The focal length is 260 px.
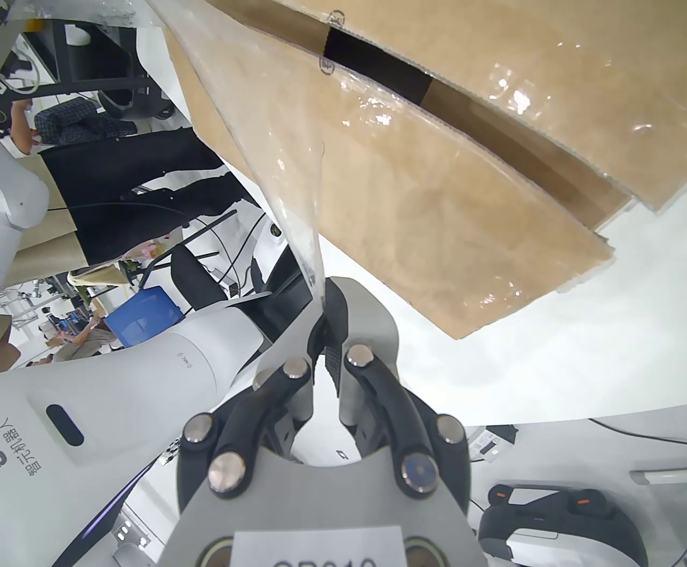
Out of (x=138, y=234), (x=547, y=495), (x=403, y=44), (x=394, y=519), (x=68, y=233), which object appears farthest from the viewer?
(x=547, y=495)

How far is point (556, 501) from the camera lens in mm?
1141

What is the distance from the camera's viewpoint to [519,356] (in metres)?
0.342

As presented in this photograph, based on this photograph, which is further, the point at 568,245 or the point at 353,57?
the point at 353,57

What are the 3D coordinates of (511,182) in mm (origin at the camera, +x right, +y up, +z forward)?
(75, 43, 105)

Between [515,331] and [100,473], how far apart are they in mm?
588

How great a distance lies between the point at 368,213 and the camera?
0.567ft

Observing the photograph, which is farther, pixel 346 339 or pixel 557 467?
pixel 557 467

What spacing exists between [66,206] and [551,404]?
1.059 metres

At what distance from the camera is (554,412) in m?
0.350

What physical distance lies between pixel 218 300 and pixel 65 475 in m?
0.916

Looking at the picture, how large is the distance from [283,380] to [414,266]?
127 mm

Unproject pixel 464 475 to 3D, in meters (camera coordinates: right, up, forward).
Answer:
(0.031, -0.046, 0.061)

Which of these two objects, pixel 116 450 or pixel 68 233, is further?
pixel 68 233

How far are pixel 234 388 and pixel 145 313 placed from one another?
3.323 ft

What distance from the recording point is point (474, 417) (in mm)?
452

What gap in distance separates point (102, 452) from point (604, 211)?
0.577 metres

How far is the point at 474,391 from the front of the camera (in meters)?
0.421

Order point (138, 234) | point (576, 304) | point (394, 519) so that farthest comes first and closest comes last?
point (138, 234) → point (576, 304) → point (394, 519)

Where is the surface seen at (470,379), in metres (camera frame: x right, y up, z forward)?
(0.219, -0.157, 0.415)

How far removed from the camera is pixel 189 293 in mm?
1260

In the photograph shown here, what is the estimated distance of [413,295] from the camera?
197 millimetres

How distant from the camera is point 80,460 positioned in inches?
12.24
